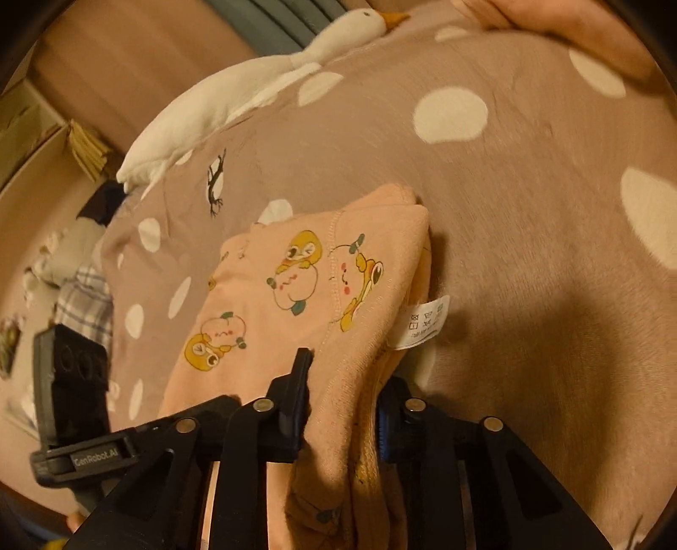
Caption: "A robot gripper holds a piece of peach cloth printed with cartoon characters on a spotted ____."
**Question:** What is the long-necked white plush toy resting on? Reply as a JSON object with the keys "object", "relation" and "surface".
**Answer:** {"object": "white plush toy", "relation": "on", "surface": "polka-dot bedding"}

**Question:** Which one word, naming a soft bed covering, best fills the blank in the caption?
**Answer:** Blanket

**Question:** If I'm looking through this camera, how far away is the white goose plush at x=237, y=97? Tell me briefly.
**Answer:** Around 15.7 inches.

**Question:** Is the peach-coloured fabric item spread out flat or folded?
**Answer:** Folded

